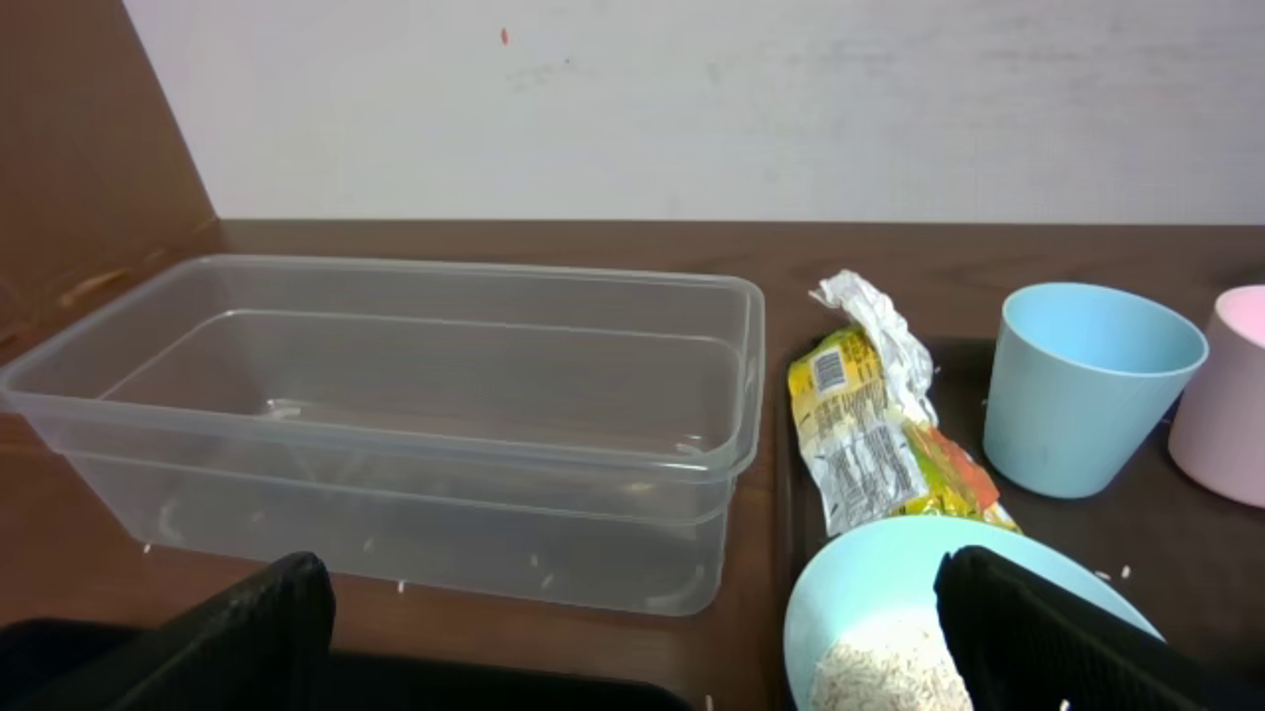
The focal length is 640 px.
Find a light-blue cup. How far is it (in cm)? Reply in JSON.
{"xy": [1078, 421], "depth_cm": 27.3}
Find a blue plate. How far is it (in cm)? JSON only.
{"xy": [866, 575], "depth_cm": 24.3}
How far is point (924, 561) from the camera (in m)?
0.243
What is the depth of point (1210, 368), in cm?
28.6
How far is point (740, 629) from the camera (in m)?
0.262
